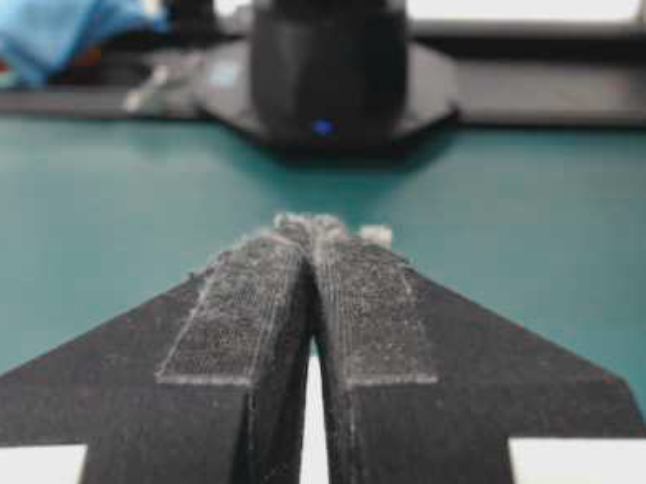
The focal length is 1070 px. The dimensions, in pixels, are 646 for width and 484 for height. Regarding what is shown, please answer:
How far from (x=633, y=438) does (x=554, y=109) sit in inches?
31.66

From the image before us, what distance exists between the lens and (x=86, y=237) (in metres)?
0.69

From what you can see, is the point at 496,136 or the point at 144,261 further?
the point at 496,136

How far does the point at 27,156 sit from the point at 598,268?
16.08 inches

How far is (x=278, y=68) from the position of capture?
0.78 meters

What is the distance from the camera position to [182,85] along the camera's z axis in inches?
33.86

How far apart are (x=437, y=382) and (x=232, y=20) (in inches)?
35.29

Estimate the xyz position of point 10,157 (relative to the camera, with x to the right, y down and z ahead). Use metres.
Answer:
(-0.225, -0.061, 0.774)

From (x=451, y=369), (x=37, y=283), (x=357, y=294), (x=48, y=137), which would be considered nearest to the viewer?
(x=451, y=369)

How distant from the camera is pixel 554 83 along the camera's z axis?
2.963 ft

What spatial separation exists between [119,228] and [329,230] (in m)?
0.57

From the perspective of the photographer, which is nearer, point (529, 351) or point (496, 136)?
point (529, 351)

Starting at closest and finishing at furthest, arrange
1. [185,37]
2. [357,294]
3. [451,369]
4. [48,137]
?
[451,369] → [357,294] → [48,137] → [185,37]

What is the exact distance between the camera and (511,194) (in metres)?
0.75

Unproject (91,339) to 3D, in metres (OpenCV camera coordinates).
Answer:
(-0.022, 0.009, 0.102)

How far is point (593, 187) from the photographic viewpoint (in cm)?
76.5

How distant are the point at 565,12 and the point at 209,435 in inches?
39.40

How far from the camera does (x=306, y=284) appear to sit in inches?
5.40

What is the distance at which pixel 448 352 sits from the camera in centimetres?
9.7

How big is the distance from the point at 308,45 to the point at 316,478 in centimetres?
36.6

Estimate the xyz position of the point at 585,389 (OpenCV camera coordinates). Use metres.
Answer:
(0.021, 0.012, 0.087)

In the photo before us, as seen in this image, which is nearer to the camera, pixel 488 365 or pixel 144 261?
pixel 488 365

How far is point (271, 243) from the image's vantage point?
138mm
